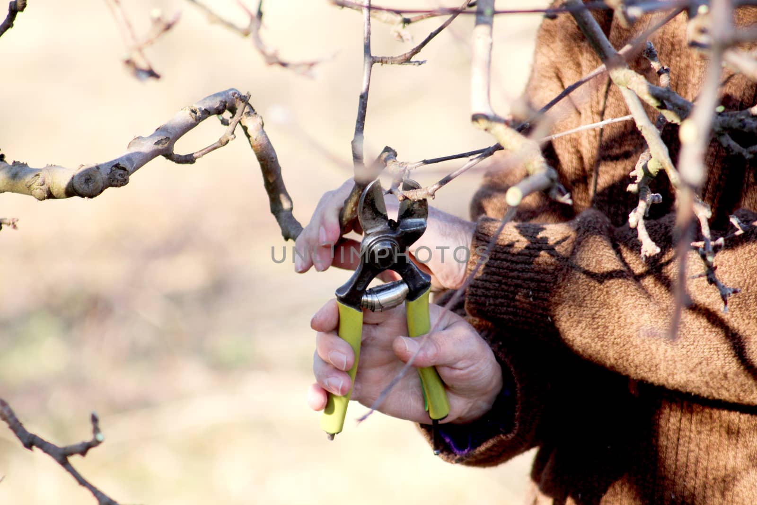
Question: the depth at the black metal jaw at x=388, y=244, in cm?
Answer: 63.3 cm from the camera.

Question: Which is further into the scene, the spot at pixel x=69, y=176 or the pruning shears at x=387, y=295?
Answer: The pruning shears at x=387, y=295 is deeper.

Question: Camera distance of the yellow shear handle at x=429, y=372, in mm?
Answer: 713 mm.

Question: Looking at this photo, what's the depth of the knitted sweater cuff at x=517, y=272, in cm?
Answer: About 70.9 cm.

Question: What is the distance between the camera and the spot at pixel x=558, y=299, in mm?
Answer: It's roughly 687 mm from the lens.

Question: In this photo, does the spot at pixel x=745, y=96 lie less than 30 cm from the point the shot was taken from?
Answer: Nope.

